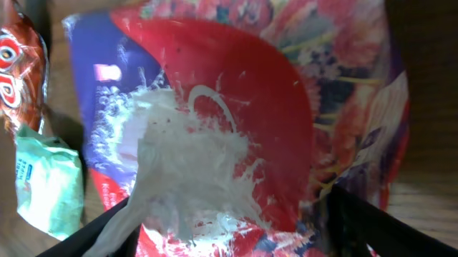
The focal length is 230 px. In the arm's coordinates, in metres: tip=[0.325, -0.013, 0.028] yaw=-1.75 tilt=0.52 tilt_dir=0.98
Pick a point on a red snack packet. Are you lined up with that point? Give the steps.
Red snack packet: at (24, 67)
Spot straight below the gripper: (261, 174)
Offset right in the picture: about -0.208 m
Offset up in the picture: about 0.061 m
Picture right, in the arm's axes = (cos(yaw), sin(yaw)) = (cos(-1.75), sin(-1.75)) = (-0.178, -0.984)
Picture up, in the arm's axes = (-sin(yaw), cos(yaw)) = (0.984, -0.178)
Move = offset right * picture right + offset up * picture up = -0.208 * (-0.178, -0.984) + 0.061 * (0.984, -0.178) = (0.097, 0.194) m
Target = tip + move = (0.325, -0.013) + (0.097, 0.194) = (0.422, 0.181) m
Length of the move = sqrt(0.097^2 + 0.194^2) = 0.217 m
Lined up (within 0.02 m)? 0.217 >= 0.02, so no
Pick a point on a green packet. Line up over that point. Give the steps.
Green packet: at (48, 163)
Spot straight below the gripper: (261, 174)
Offset right in the picture: about -0.180 m
Offset up in the picture: about -0.018 m, after correcting for the viewing angle (in raw pixels, the point is above the landing spot)
Picture right, in the arm's axes = (cos(yaw), sin(yaw)) = (cos(-1.75), sin(-1.75)) = (-0.178, -0.984)
Picture up, in the arm's axes = (-sin(yaw), cos(yaw)) = (0.984, -0.178)
Move = offset right * picture right + offset up * picture up = -0.180 * (-0.178, -0.984) + (-0.018) * (0.984, -0.178) = (0.014, 0.180) m
Target = tip + move = (0.325, -0.013) + (0.014, 0.180) = (0.339, 0.167) m
Length of the move = sqrt(0.014^2 + 0.180^2) = 0.181 m
Lined up to begin with (within 0.02 m)? 0.181 >= 0.02, so no
